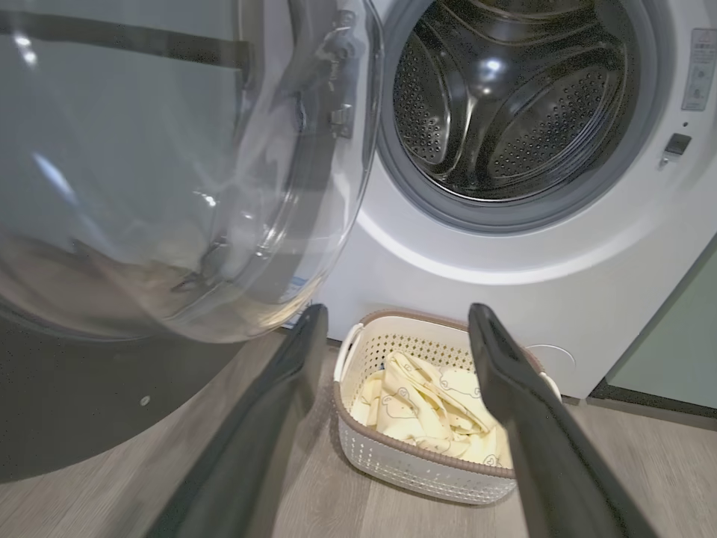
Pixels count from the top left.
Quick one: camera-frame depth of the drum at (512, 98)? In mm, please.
416 mm
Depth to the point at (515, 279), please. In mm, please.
525 mm
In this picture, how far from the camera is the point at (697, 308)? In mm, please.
466 mm
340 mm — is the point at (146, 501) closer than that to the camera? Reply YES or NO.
NO
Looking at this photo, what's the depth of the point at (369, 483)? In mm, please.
531 mm
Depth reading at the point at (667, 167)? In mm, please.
388 mm
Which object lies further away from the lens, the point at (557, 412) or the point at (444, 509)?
the point at (444, 509)
